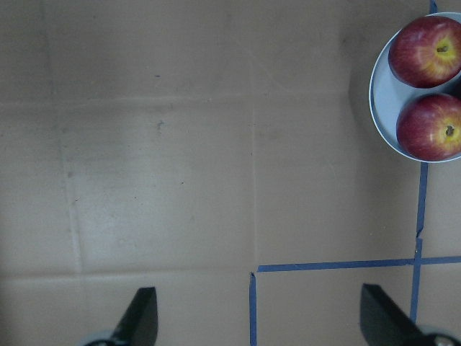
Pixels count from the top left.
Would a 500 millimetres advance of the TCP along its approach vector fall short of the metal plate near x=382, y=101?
no
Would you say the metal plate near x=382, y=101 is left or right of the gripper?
The metal plate near x=382, y=101? right.
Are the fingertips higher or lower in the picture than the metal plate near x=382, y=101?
In the picture, the fingertips appear lower than the metal plate near x=382, y=101.
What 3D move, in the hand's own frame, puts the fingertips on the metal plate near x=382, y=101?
The gripper should go 180 millimetres to the right, 125 millimetres up and 281 millimetres forward.
